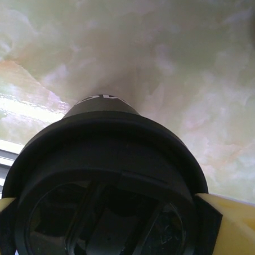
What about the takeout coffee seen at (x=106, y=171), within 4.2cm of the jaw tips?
Yes.
